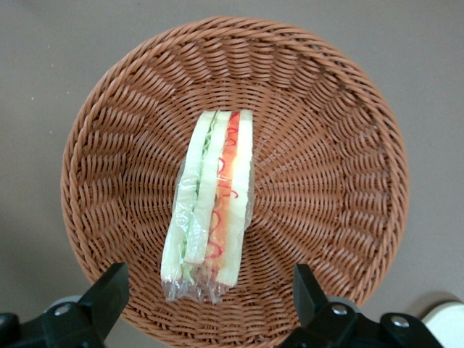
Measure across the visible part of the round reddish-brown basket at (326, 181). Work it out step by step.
Actual size ≈ 29.0 cm
Edges: (76, 257), (389, 108)
Size in pixels = √((389 - 76)² + (257 - 108)²) = 347 px
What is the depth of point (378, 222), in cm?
24.5
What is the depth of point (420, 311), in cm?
30.9
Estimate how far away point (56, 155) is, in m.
0.284
